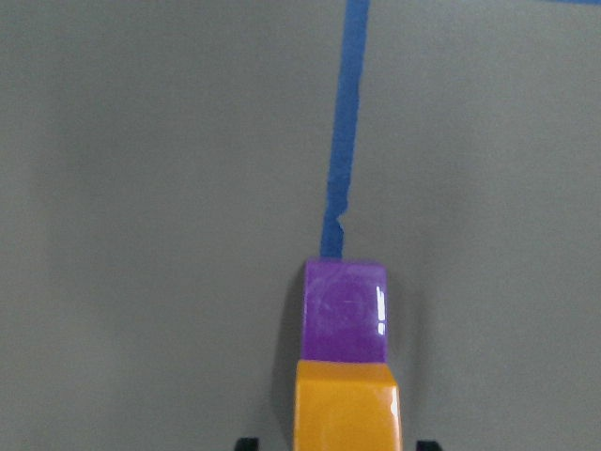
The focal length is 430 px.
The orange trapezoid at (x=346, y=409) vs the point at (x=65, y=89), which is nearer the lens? the orange trapezoid at (x=346, y=409)
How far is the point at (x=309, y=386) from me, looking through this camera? around 136 millimetres
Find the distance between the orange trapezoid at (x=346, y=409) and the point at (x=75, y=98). around 170 millimetres
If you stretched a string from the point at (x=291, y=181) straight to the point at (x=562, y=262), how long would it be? around 121 millimetres
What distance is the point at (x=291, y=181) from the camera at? around 189 millimetres
